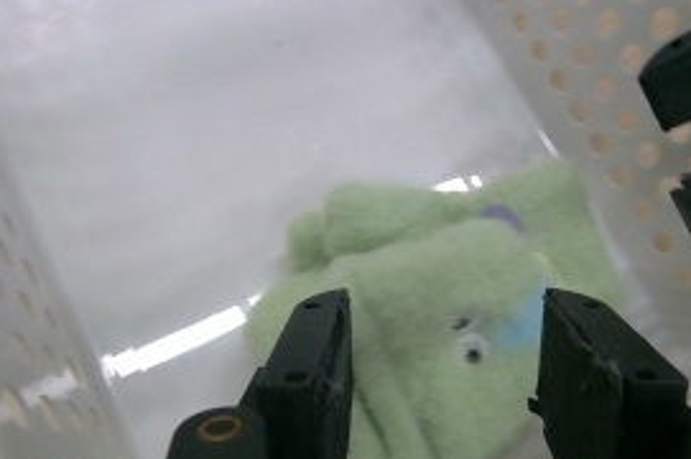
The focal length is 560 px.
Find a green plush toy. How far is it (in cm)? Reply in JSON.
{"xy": [444, 261], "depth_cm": 13.9}
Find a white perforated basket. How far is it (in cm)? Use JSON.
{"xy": [113, 126], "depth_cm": 18.9}
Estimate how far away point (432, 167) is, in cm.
21.8
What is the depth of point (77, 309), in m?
0.170
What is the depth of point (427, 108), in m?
0.225
